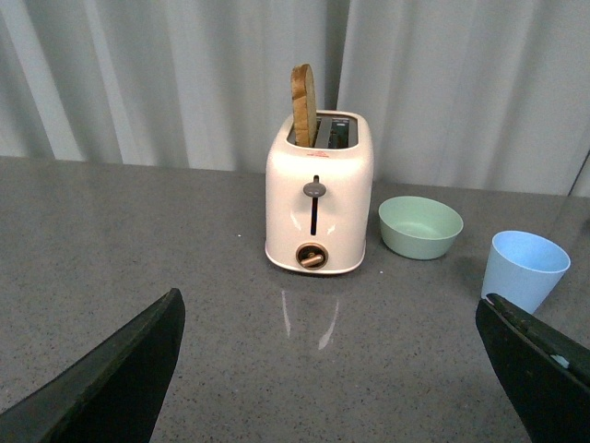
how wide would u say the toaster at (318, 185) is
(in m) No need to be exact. 0.12 metres.
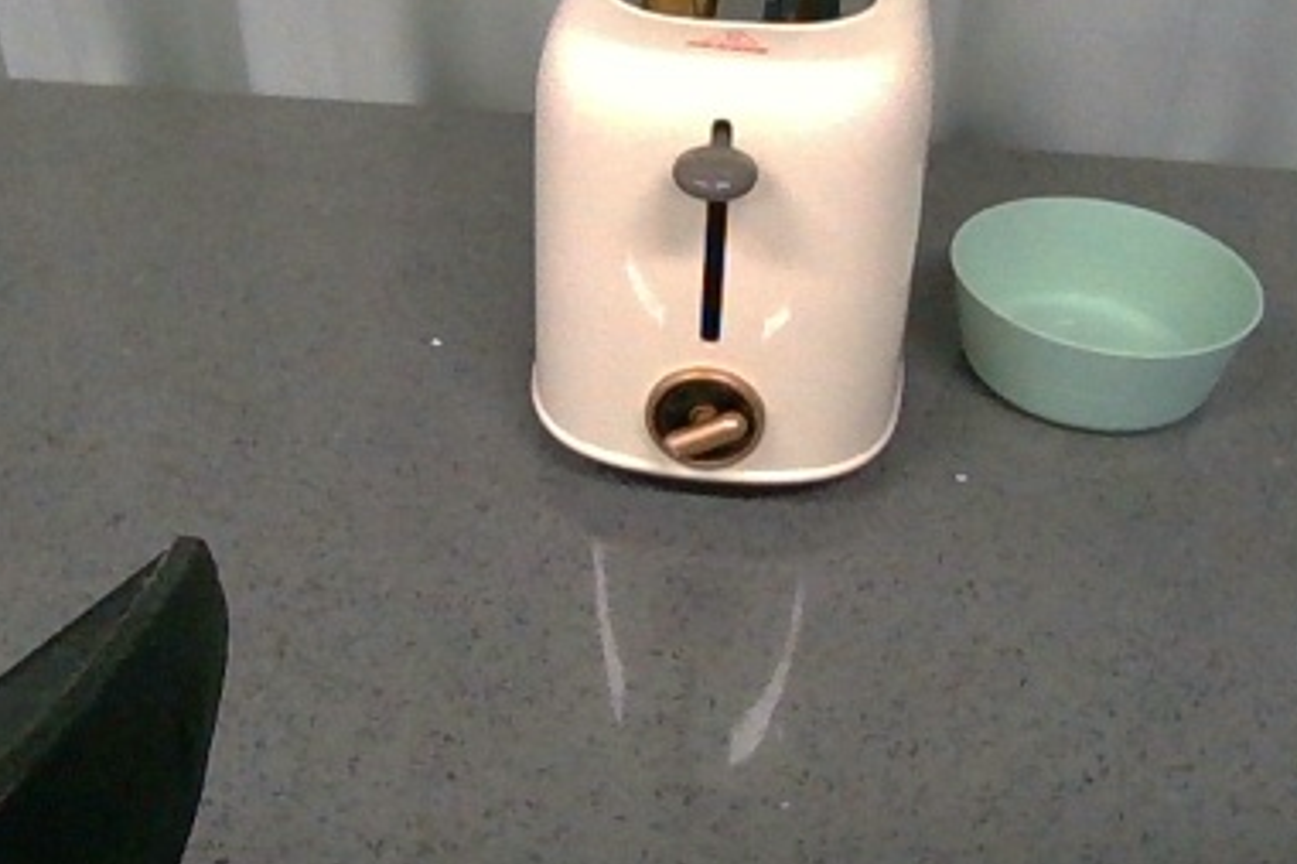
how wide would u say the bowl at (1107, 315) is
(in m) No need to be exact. 0.11 metres.
